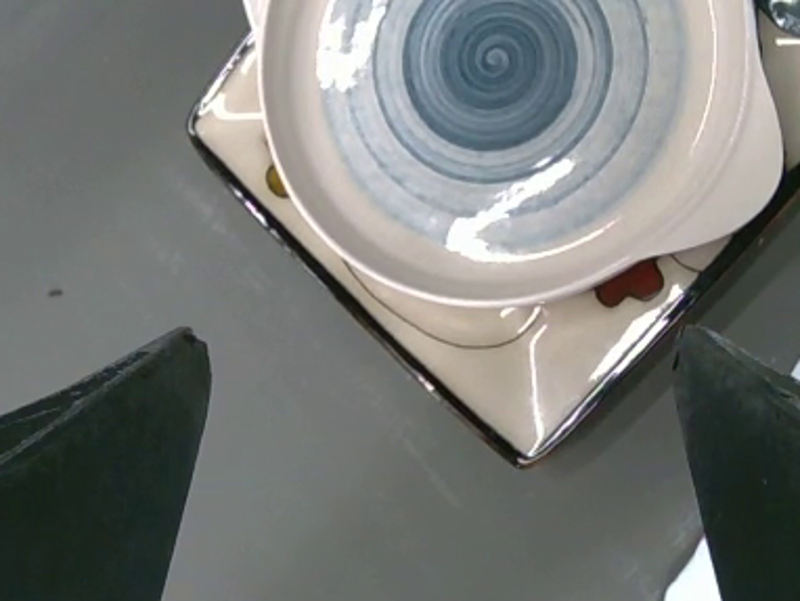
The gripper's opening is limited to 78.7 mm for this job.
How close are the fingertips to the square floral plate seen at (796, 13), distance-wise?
21.1cm
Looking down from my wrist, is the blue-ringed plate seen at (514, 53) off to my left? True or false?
False
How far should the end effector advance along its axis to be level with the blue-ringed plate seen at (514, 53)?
17.2cm
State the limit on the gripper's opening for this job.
The gripper's opening is limited to 78.7 mm.
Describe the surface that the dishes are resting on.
The dishes are resting on a smooth, plain grey surface.
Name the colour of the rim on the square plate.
The rim of the square plate is black.
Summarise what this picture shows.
A round dish with a blue spiral pattern sits on top of a square, dark-rimmed cream plate on a grey surface, with two dark gripper fingers at the lower edges.
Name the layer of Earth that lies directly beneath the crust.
The mantle
